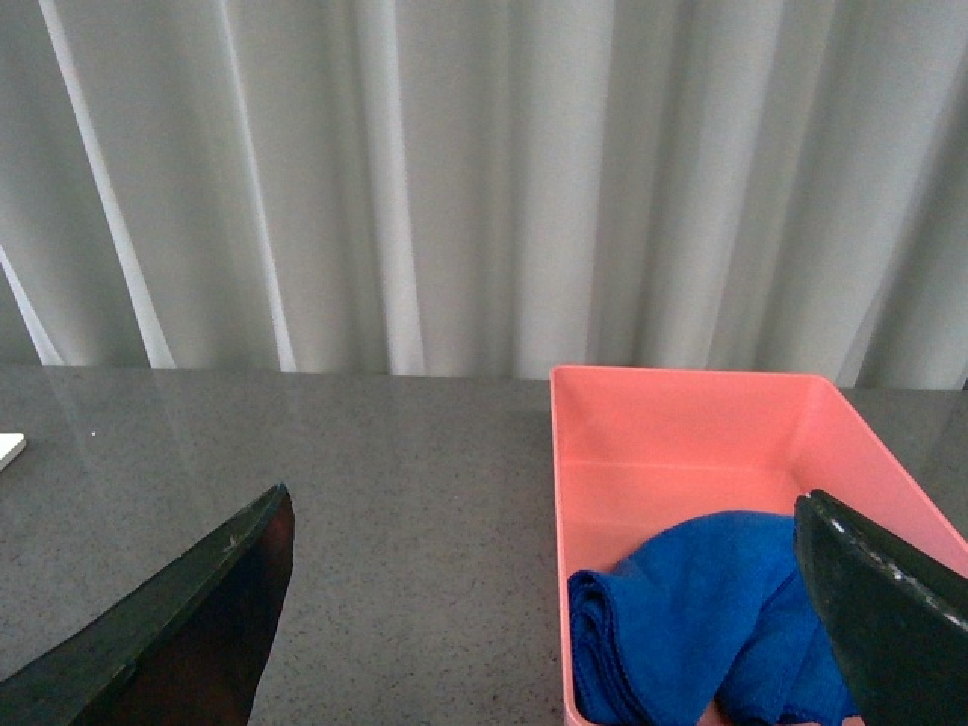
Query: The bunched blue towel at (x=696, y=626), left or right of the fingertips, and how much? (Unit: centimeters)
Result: Right 12.4 centimeters.
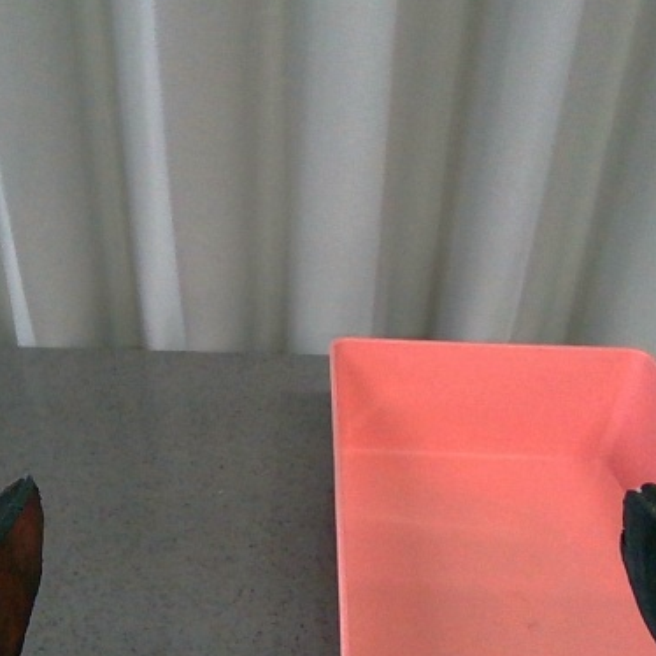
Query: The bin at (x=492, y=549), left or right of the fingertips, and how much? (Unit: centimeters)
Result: Right 15.2 centimeters.
